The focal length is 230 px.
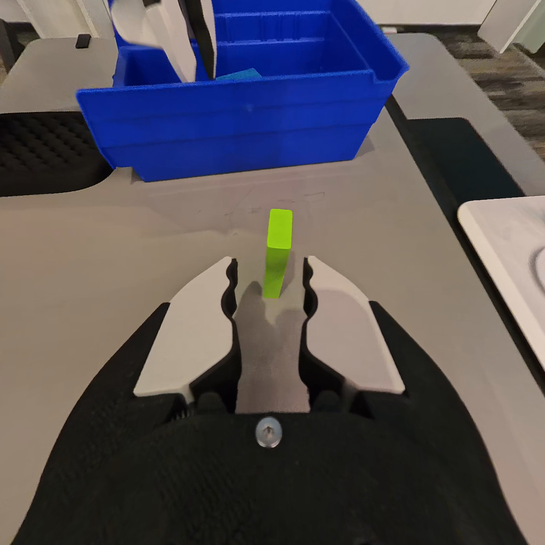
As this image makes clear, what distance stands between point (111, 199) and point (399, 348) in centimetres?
30.7

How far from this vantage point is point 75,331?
19.6 centimetres

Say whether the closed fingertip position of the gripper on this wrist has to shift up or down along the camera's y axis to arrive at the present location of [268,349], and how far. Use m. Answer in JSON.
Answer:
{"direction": "down", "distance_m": 0.073}

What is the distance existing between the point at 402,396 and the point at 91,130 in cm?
28.4

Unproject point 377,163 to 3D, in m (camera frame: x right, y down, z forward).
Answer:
(0.137, -0.142, 0.299)

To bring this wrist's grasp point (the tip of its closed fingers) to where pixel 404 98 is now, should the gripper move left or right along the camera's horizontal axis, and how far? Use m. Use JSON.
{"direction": "right", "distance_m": 0.213}

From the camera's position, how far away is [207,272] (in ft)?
0.366

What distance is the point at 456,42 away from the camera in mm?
2147

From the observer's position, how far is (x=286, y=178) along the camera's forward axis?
0.282 m

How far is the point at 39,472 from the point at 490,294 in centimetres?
39.8

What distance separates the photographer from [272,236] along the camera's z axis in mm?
138

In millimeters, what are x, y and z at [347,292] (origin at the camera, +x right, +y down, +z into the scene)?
(32, 9, 99)

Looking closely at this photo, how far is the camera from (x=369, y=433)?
0.164 feet

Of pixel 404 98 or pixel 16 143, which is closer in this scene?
pixel 16 143

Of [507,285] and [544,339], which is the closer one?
[544,339]

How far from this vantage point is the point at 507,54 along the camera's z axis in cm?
208.9

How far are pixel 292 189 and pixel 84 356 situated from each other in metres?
0.261

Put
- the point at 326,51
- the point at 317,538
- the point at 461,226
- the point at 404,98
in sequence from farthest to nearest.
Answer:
the point at 404,98 > the point at 326,51 > the point at 461,226 > the point at 317,538

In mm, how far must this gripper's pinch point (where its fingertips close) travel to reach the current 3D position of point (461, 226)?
252

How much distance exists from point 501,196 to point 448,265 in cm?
14.1

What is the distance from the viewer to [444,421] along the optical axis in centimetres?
5.6

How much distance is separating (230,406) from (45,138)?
0.362 m

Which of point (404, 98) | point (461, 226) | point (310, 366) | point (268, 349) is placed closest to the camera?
point (310, 366)

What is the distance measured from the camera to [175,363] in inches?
2.72

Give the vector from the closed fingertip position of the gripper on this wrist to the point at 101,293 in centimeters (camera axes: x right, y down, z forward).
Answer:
(-15.6, 2.6, 6.6)

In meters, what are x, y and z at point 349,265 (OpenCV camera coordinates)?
(0.079, -0.007, 0.234)

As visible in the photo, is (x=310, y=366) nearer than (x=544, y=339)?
Yes
